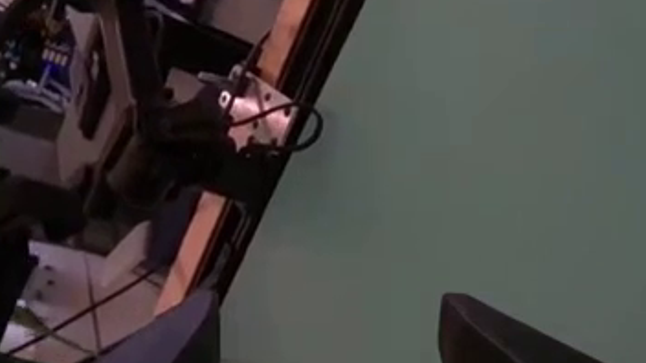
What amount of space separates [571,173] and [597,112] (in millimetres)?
32

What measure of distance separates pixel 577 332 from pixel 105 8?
50.7 cm

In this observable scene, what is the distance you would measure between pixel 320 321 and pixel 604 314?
0.711 feet

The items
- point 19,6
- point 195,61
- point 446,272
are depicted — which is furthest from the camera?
point 195,61

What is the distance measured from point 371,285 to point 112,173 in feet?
0.802

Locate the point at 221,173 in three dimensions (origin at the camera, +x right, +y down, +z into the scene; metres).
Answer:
(-0.094, -0.007, 0.540)

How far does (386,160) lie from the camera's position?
43.7cm

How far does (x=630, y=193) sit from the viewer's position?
11.19 inches

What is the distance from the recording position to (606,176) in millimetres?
297

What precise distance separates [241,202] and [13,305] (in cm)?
23.8

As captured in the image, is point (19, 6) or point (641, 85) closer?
point (641, 85)

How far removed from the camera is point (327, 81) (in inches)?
21.14

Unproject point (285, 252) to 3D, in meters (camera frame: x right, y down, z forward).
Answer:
(-0.033, 0.061, 0.513)

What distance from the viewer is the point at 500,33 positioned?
381 millimetres

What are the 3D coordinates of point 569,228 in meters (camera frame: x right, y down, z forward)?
(0.121, 0.024, 0.304)

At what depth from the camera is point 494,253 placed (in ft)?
1.102

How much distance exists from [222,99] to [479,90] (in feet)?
1.185

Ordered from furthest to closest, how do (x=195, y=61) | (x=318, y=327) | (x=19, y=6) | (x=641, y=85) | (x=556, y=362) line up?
(x=195, y=61) > (x=19, y=6) > (x=318, y=327) > (x=641, y=85) > (x=556, y=362)

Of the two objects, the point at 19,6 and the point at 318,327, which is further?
the point at 19,6

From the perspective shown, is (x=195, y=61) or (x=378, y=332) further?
(x=195, y=61)

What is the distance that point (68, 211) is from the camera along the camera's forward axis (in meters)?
0.374

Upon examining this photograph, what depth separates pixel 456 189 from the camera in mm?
375

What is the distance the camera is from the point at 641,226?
27.6 cm
